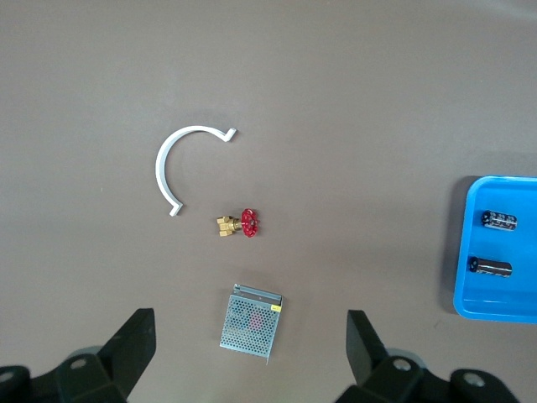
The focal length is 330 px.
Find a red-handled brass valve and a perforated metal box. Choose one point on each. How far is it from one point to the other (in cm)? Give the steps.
Red-handled brass valve: pixel (228, 224), depth ~ 60.5 cm
Perforated metal box: pixel (252, 316), depth ~ 62.0 cm
Offset in the image plane ~ 18.3 cm
Depth offset = 62.0 - 60.5 = 1.5 cm
Total distance = sqrt(offset in the image plane**2 + depth offset**2) = sqrt(18.3**2 + 1.5**2) = 18.4 cm
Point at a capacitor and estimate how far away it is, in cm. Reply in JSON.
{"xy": [478, 264], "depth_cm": 58.0}
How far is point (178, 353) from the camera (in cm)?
67.5
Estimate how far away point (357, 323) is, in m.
0.135
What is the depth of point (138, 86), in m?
0.604
